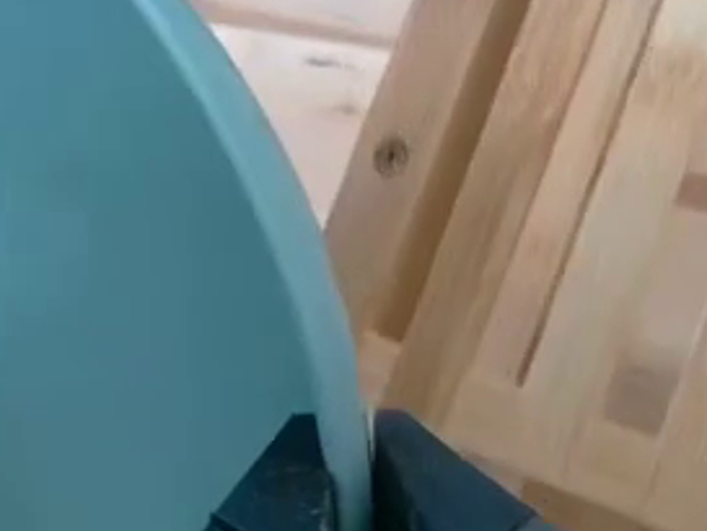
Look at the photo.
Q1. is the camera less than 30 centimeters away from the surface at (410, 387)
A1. yep

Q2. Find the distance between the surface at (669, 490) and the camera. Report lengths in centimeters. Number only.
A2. 16.1

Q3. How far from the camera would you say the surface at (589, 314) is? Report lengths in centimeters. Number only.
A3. 17.4

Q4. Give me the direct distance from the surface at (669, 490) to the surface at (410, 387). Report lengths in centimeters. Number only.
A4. 5.4

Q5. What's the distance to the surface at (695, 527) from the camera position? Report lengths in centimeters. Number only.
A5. 15.8

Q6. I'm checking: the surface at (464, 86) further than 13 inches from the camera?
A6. nope

